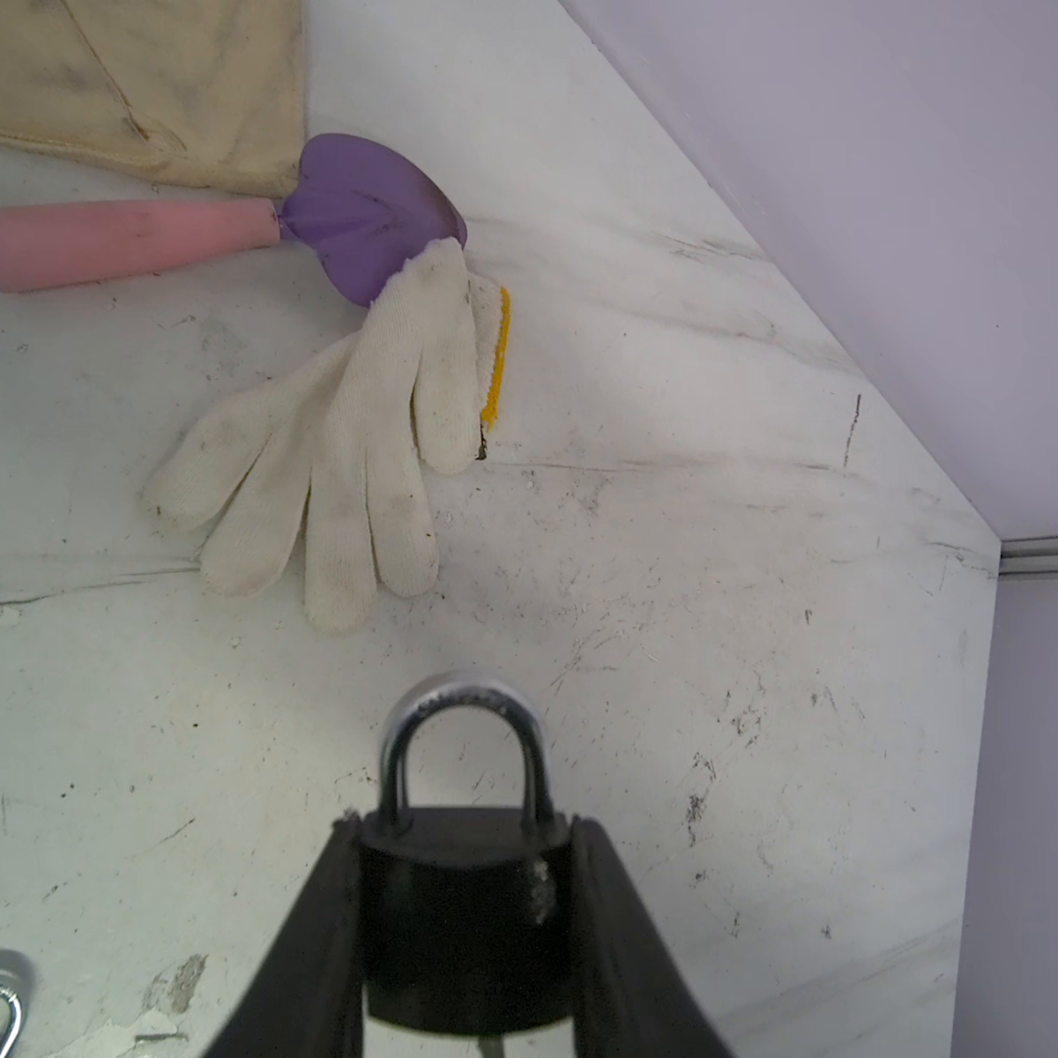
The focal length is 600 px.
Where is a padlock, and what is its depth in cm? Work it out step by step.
Location: (465, 872)
Edges: (361, 856), (569, 854)
Size in the image = sqrt((569 - 361)^2 + (856 - 854)^2) = 208 px
True size: about 3.0 cm
Depth = focal length * true size / size in the image = 600 * 3.0 / 208 = 8.7 cm
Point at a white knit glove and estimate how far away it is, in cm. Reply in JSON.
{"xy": [318, 438], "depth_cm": 25.0}
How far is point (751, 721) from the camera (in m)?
0.394
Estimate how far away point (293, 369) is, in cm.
26.6
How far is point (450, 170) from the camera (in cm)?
32.2
